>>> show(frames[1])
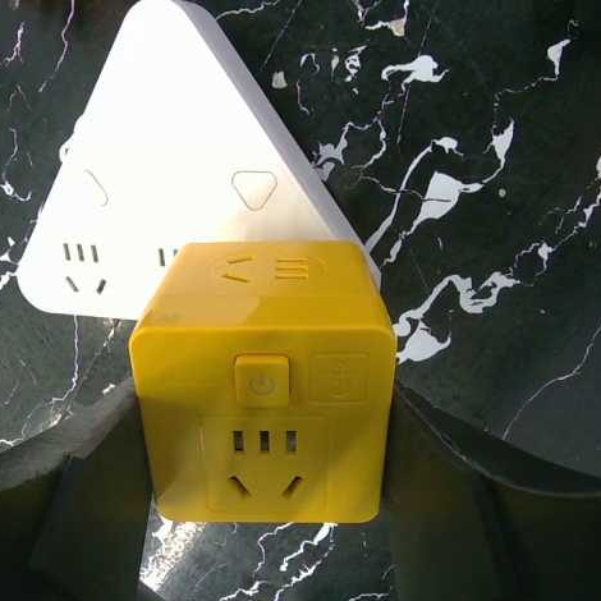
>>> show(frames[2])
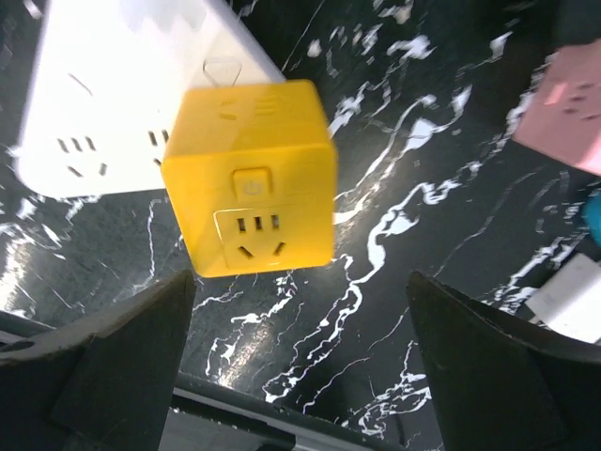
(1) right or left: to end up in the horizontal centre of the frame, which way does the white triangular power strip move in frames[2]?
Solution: right
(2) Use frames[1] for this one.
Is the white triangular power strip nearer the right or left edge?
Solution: left
